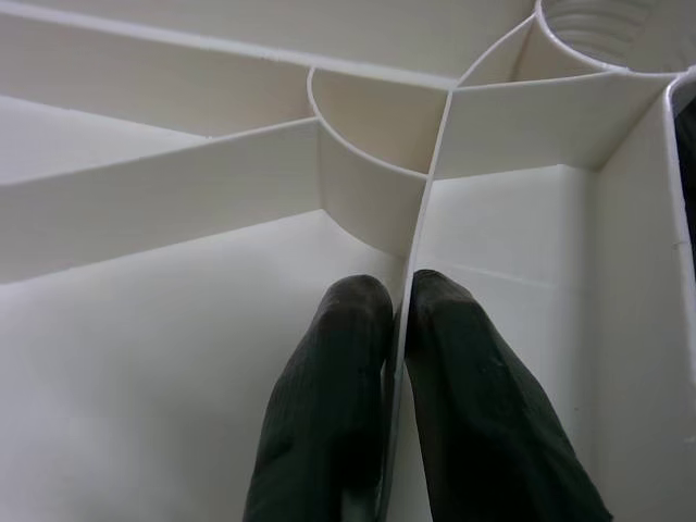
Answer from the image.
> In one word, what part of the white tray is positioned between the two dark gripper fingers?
Divider
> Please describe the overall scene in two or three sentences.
The photo looks down into a white, plastic-looking tray separated into several compartments by thin upright walls, some straight and some curved. Two dark gripper fingers extend from the bottom of the view, one on each side of a wall. The visible compartments appear to be empty.
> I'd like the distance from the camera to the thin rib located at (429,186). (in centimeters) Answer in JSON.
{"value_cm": 11.8}
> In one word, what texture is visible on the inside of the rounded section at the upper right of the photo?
Ridged
